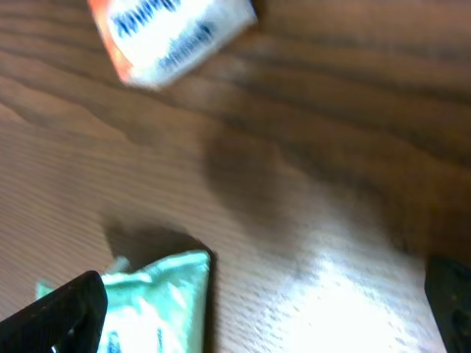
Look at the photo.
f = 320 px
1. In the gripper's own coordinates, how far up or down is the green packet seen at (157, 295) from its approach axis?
23 mm down.
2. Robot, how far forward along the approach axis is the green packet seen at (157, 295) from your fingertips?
About 21 mm.
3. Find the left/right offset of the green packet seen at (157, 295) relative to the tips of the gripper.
39 mm to the left.
